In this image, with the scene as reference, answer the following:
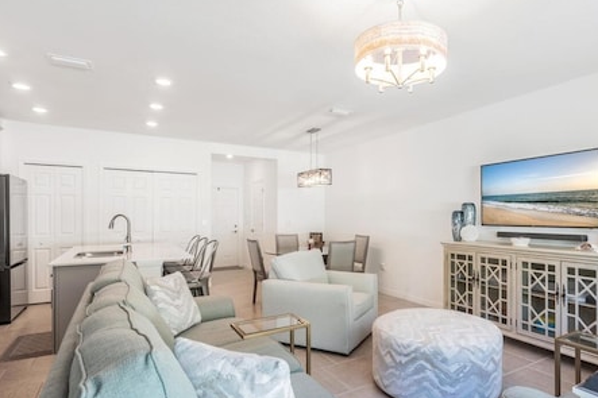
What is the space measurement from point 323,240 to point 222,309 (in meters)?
4.43

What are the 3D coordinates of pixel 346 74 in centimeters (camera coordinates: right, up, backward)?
(46, 113, -333)

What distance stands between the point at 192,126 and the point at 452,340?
464cm

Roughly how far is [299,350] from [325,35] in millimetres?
2668

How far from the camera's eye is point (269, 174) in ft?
24.7

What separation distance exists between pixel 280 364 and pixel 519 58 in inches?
117

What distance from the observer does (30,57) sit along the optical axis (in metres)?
3.33

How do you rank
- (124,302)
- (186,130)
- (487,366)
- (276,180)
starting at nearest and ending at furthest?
(124,302), (487,366), (186,130), (276,180)

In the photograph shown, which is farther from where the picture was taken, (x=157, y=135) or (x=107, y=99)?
(x=157, y=135)

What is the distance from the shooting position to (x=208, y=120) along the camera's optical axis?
5.18m

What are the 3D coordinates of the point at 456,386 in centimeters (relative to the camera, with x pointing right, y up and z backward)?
(102, -122, -210)

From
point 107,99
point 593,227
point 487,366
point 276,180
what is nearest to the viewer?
point 487,366

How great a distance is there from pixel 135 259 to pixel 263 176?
435 cm

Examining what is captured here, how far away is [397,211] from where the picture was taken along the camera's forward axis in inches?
210

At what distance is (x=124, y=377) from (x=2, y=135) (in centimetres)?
599

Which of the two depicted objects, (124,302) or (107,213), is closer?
(124,302)

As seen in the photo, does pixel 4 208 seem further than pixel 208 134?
No

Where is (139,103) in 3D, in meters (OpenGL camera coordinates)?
(-1.79, 1.08, -4.48)

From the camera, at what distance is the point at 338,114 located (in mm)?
4562

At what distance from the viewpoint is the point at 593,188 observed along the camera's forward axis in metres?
2.86

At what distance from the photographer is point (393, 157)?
5488 millimetres

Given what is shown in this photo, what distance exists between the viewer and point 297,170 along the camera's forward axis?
728cm

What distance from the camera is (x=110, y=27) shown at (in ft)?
8.94
